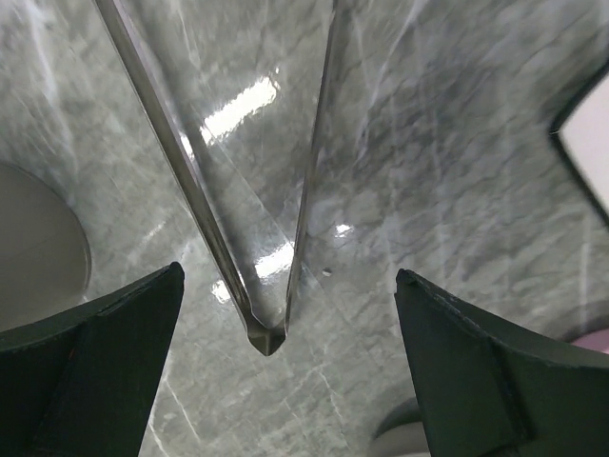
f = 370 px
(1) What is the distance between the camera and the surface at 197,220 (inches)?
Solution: 8 inches from the camera.
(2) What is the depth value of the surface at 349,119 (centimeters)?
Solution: The depth is 18 centimeters.
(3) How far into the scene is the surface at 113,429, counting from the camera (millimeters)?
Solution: It's roughly 97 millimeters from the lens.
